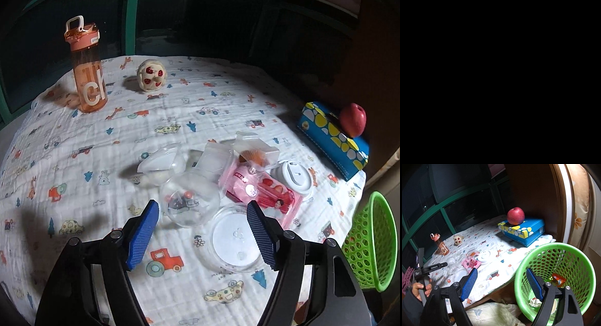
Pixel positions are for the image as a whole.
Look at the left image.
From where the picture was taken, the printed cloth near (175, 111) is about 332 millimeters away.
The distance from the camera to the pink wrapper near (263, 194) is 225 millimeters.
The offset in depth of the spot at pixel (250, 51) relative to the white cup lid near (294, 176) is 386 millimeters.
The depth gap between the spot at pixel (138, 252) and the farther blue box near (331, 139) is 207 millimeters.
